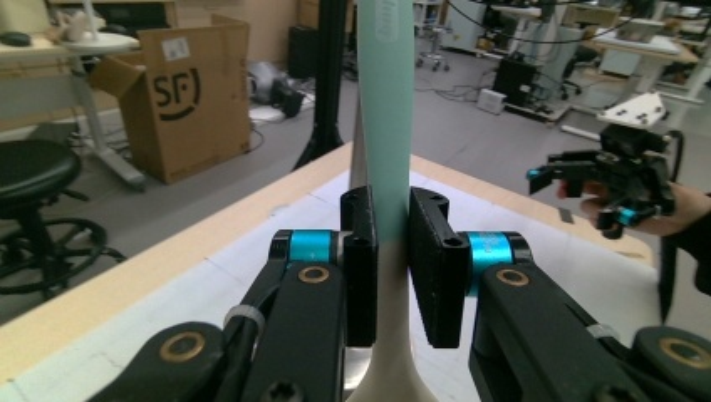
Input: Could you estimate how far the spot at (309, 101) is from the camera?
Output: about 2.79 meters
Input: Could you tell me how far apart the spatula near (386, 151) and the spot at (453, 154) really are?
Output: about 2.33 meters
Input: Tell me which of the spot at (453, 154) and the spot at (685, 87) sits nearer to the lens.
Output: the spot at (453, 154)
Input: How far away does the spot at (426, 163) sit from the point where this was shot?
Output: about 0.77 meters
